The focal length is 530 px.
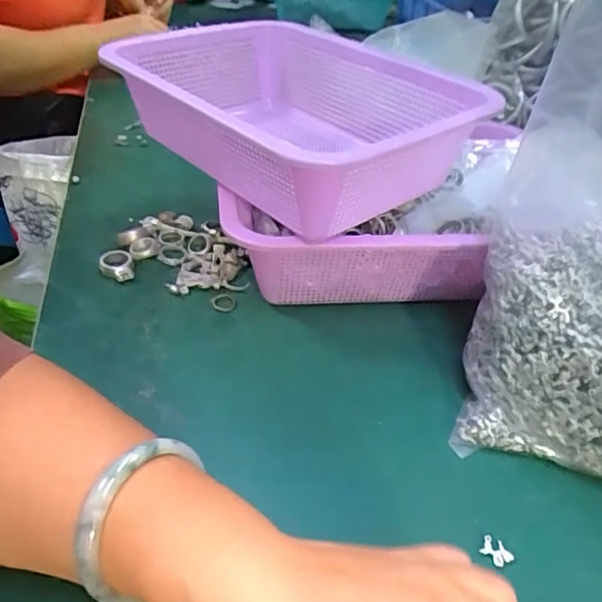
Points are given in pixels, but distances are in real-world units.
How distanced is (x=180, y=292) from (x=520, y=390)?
257 millimetres

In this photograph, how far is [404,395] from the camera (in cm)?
35.7

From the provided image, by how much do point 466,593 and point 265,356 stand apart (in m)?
0.22

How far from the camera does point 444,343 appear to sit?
39.1 cm

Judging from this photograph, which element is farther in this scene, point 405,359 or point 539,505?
point 405,359

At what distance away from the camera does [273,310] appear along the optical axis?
16.35 inches

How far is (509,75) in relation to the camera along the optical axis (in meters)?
0.57

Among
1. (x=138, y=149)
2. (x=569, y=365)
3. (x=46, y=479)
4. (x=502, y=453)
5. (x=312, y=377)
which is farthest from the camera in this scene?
(x=138, y=149)

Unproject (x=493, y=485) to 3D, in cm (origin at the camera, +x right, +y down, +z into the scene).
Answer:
(11.3, 10.8, 31.0)

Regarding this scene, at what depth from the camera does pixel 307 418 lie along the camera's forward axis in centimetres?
34.3

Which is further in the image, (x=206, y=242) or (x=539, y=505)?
(x=206, y=242)

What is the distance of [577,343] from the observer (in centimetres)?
27.8

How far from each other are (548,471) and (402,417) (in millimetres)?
92

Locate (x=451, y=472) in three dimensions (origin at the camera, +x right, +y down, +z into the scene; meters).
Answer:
(0.090, 0.103, 0.316)

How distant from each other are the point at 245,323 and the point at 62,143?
576 millimetres

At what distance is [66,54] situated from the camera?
0.77 metres

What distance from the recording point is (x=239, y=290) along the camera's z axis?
432 millimetres

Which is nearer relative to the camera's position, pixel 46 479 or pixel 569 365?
pixel 46 479

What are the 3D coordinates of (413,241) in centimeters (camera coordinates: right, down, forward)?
(7.6, -4.1, 35.9)

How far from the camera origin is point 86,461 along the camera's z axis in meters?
0.22

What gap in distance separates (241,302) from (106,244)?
0.14m

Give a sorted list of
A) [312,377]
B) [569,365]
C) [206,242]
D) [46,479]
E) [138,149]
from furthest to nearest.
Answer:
1. [138,149]
2. [206,242]
3. [312,377]
4. [569,365]
5. [46,479]

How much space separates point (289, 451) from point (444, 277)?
18.4cm
